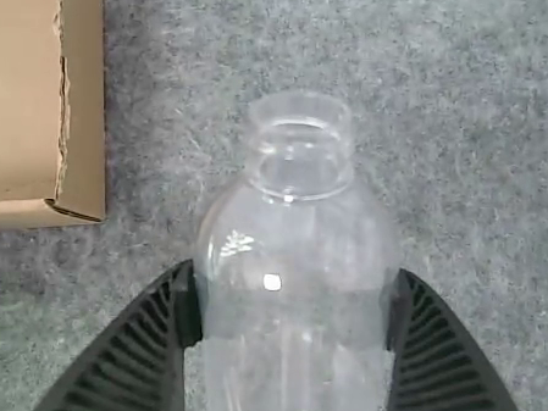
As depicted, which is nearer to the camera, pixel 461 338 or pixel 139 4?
pixel 461 338

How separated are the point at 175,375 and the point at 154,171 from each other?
0.584ft

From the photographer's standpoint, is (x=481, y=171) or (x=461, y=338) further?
(x=481, y=171)

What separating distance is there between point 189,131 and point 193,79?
27 millimetres

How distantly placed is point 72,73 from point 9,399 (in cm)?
14.6

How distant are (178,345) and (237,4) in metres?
0.22

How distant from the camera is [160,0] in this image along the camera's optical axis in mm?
289

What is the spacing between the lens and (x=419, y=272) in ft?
0.83

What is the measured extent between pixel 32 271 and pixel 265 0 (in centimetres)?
17.6

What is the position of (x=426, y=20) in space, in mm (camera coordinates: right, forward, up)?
(79, 279, 96)

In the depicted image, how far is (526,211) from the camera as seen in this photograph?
256mm

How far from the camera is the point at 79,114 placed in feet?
0.77

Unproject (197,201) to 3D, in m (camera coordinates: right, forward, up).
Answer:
(-0.037, 0.265, 0.002)

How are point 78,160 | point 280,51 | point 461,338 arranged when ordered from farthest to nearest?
point 280,51 → point 78,160 → point 461,338

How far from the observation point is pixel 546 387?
0.24 metres

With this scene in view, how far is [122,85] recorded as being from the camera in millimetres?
280

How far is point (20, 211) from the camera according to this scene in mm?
217

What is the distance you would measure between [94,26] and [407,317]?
0.22 metres

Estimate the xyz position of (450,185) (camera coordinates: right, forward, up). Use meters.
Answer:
(0.085, 0.260, 0.009)

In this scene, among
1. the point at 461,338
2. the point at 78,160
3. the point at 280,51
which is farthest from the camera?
the point at 280,51

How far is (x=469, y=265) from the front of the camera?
0.25 meters

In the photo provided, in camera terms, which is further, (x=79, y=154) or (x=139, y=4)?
(x=139, y=4)

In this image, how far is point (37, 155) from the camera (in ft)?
0.91
